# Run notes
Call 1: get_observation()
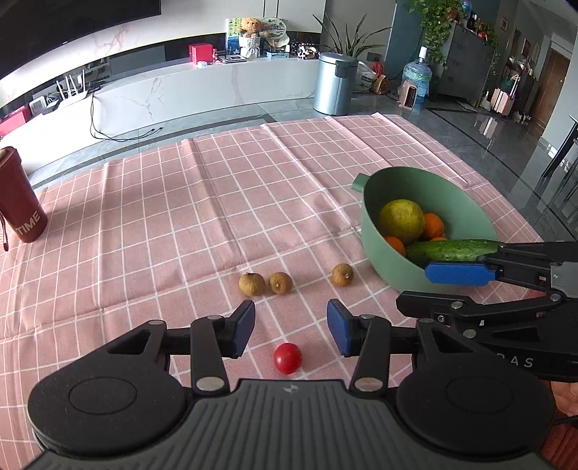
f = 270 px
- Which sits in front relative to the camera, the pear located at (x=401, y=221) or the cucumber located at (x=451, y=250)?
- The cucumber
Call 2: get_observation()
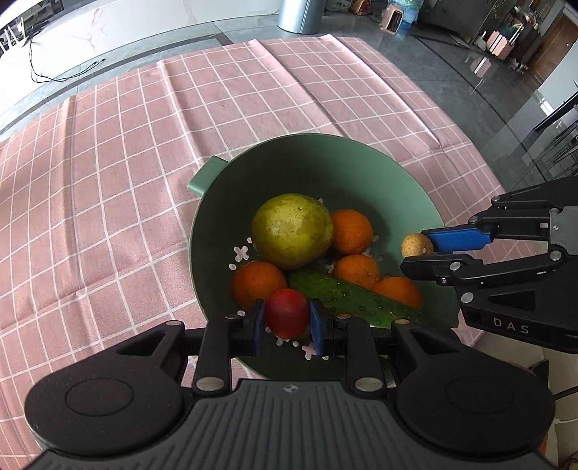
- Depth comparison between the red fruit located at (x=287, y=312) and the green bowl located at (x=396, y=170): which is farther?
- The green bowl
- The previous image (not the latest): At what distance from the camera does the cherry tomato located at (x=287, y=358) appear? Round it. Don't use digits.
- Twenty-three centimetres
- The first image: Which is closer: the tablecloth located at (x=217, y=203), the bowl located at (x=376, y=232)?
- The bowl
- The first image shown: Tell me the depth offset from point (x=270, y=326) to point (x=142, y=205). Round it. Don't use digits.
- Ten centimetres
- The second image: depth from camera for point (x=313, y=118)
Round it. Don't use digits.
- Thirty-three centimetres
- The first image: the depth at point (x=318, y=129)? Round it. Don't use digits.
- Fifty-seven centimetres
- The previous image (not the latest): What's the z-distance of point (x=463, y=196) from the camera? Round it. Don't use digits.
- Thirty-three centimetres
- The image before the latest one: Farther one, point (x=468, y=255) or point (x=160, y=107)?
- Point (x=160, y=107)
